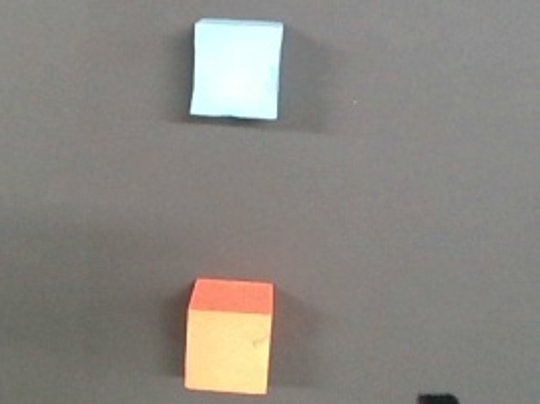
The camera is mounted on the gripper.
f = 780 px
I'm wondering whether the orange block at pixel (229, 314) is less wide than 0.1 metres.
yep
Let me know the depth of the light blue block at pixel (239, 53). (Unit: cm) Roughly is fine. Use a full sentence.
The estimated depth of the light blue block at pixel (239, 53) from the camera is 54 centimetres.
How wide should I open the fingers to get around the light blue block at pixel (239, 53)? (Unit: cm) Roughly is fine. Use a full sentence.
The light blue block at pixel (239, 53) is roughly 6 centimetres across.
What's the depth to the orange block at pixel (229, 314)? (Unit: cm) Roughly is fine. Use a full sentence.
The orange block at pixel (229, 314) has a depth from the camera of 56 centimetres.
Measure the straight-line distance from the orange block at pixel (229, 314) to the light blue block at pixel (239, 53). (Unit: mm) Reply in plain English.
Straight-line distance, the orange block at pixel (229, 314) to the light blue block at pixel (239, 53): 186 millimetres.
